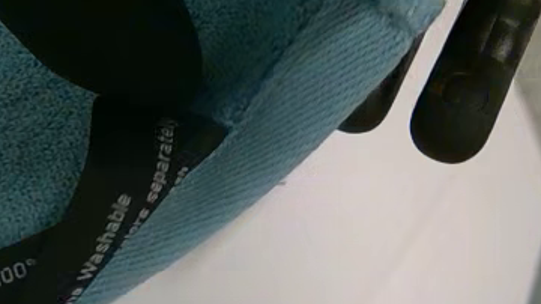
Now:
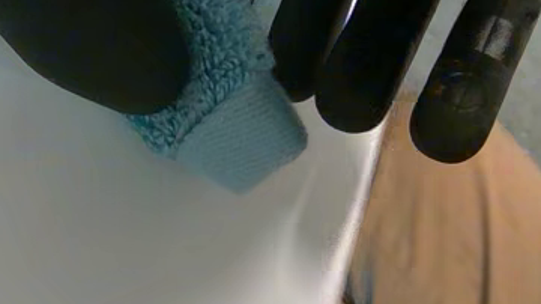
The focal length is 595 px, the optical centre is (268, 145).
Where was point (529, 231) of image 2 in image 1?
out of view
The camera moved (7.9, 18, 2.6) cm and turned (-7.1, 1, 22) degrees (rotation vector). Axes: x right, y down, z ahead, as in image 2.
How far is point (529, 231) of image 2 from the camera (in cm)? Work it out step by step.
Same point in image 1: out of view, so can't triangulate
Depth ≈ 34.8 cm
